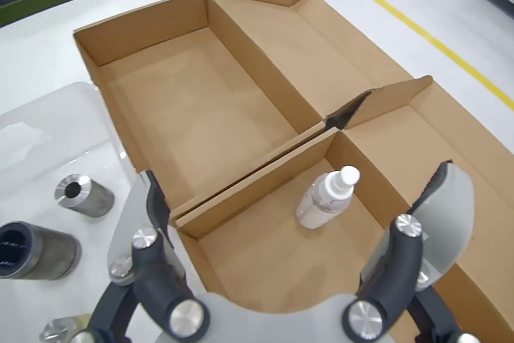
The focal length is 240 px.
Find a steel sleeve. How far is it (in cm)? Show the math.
Position in the image: (84, 194)
Opposite edges: (79, 212), (91, 179)
Size in pixels = √((91 − 79)² + (212 − 179)²) = 35 px
Actual size ≈ 3.8 cm
Depth = focal length × actual size ÷ size in pixels = 240 × 3.8 ÷ 35 = 26.1 cm
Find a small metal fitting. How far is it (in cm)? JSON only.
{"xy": [59, 330], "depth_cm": 19.4}
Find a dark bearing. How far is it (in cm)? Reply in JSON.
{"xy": [31, 249], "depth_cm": 20.1}
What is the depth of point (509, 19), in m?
1.998
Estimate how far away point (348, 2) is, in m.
1.658
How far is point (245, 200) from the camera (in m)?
0.281
